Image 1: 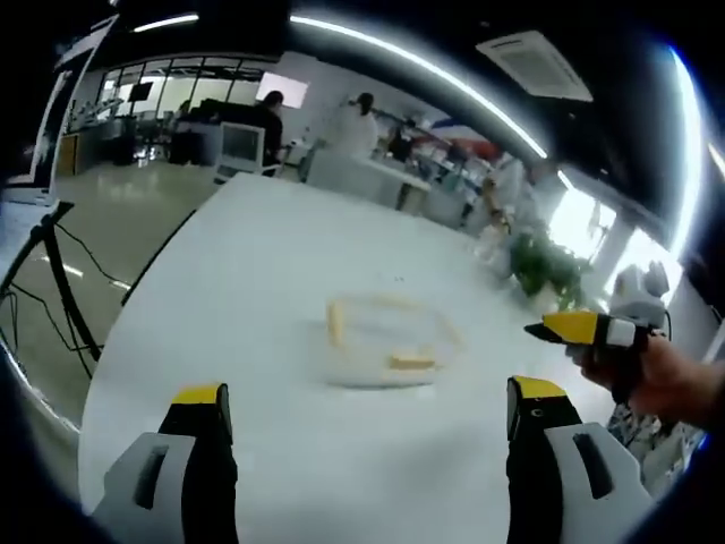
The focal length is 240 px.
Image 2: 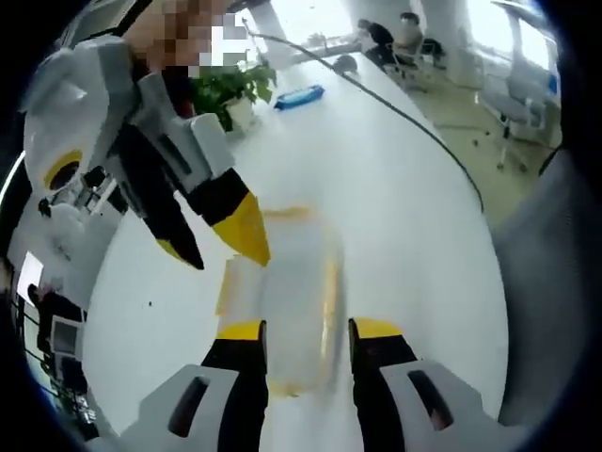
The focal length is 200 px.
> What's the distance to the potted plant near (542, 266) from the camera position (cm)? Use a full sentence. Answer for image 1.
The z-distance from the camera to the potted plant near (542, 266) is 65.8 centimeters.
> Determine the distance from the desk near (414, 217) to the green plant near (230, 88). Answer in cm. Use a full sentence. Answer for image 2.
Measured point to point, the desk near (414, 217) and the green plant near (230, 88) are 56.9 centimeters apart.
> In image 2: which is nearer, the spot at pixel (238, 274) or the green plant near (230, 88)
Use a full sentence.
Looking at the spot at pixel (238, 274) and the green plant near (230, 88), what sits nearer the lens is the spot at pixel (238, 274).
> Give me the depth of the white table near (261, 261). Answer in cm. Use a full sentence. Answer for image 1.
Relative to the camera, the white table near (261, 261) sits at a depth of 41.9 centimeters.
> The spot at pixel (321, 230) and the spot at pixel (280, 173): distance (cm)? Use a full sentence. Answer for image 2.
The spot at pixel (321, 230) and the spot at pixel (280, 173) sit about 16.6 centimeters from each other.
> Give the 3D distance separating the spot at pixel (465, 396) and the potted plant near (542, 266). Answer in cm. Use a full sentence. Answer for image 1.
The segment joining the spot at pixel (465, 396) and the potted plant near (542, 266) has a length of 58.8 centimeters.
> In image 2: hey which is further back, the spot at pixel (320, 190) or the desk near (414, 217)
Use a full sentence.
Between the desk near (414, 217) and the spot at pixel (320, 190), the one that lies farther from the camera is the spot at pixel (320, 190).
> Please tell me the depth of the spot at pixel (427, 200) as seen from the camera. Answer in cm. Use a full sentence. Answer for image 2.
The distance from the camera to the spot at pixel (427, 200) comes out to 25.3 centimeters.
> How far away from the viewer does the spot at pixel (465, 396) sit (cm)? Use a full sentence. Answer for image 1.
The depth of the spot at pixel (465, 396) is 32.0 centimeters.
